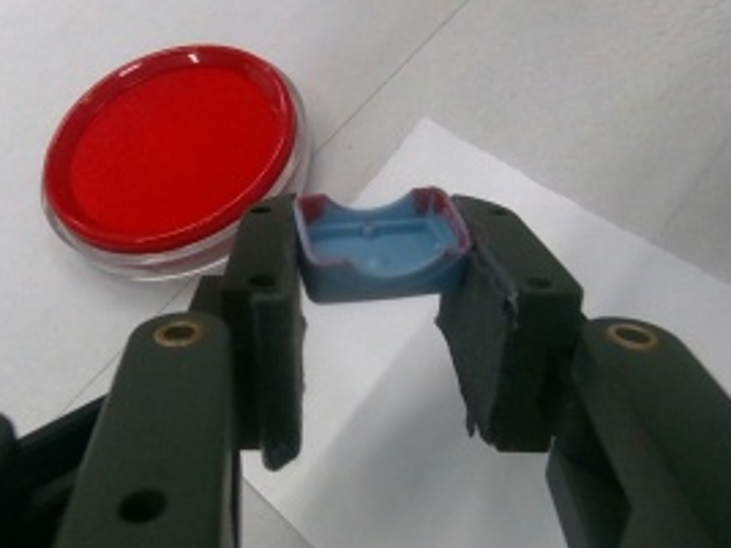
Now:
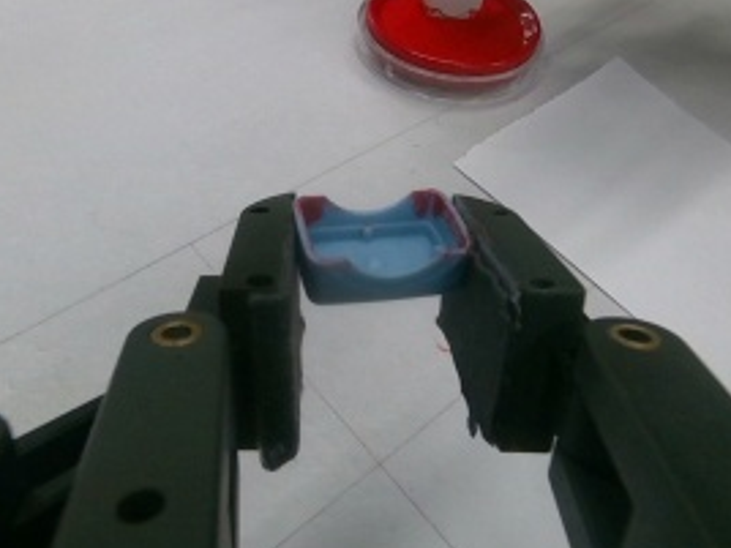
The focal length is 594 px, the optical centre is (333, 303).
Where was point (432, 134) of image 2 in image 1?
hidden
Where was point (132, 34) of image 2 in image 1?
out of view
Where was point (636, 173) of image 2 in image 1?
hidden
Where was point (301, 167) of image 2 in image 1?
out of view
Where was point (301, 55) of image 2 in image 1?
out of view
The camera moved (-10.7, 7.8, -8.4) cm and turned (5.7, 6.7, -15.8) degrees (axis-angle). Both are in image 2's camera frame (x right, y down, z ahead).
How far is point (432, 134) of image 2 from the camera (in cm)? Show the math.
In image 1: hidden, so can't triangulate
Depth ≈ 23.1 cm
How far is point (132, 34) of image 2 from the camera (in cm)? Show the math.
In image 1: out of view, so can't triangulate
Depth ≈ 25.5 cm
